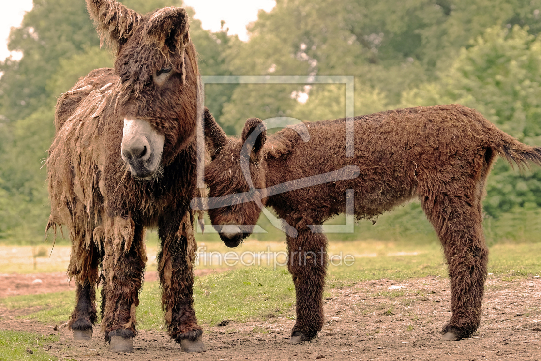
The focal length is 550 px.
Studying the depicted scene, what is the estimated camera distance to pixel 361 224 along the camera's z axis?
67.4ft

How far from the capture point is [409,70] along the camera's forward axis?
3303 cm

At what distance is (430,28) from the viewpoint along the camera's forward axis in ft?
110

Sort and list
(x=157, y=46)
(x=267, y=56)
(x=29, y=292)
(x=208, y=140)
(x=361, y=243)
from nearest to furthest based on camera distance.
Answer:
1. (x=157, y=46)
2. (x=208, y=140)
3. (x=29, y=292)
4. (x=361, y=243)
5. (x=267, y=56)

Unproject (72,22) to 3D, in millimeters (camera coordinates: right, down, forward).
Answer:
(-14731, -11748, 41145)

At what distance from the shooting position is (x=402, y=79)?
3255 cm

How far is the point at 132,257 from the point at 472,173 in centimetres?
324

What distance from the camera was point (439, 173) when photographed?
5.23m

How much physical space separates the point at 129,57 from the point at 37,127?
106ft

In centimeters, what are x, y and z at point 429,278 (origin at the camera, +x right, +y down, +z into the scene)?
(252, 155, 880)

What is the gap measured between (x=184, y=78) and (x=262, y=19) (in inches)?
1425

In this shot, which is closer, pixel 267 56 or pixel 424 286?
pixel 424 286

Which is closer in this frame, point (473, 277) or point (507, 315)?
point (473, 277)

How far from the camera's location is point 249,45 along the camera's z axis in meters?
34.9

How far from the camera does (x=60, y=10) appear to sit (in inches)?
1618

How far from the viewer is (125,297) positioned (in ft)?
15.8

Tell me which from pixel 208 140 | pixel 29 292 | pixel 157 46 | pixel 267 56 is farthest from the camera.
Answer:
pixel 267 56

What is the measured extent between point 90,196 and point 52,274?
11.9m

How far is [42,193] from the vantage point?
32.1 meters

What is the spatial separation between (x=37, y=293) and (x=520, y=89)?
18507mm

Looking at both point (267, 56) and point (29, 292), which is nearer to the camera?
point (29, 292)

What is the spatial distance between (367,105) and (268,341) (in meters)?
23.2

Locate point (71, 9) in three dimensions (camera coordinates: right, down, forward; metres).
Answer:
(-14.66, -12.56, 40.73)
